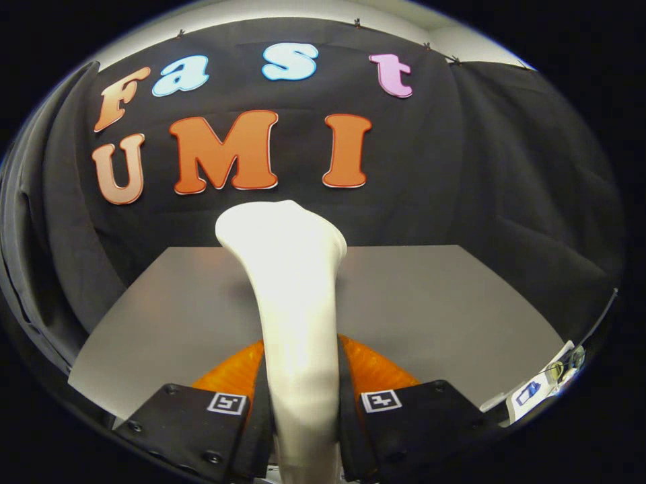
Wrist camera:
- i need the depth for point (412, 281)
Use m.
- ~0.256m
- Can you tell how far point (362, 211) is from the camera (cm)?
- ~86.8cm
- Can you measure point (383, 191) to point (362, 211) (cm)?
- ~12.7cm
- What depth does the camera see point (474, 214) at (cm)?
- ~86.2cm
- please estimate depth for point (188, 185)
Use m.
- ~0.643m
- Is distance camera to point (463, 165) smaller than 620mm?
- no
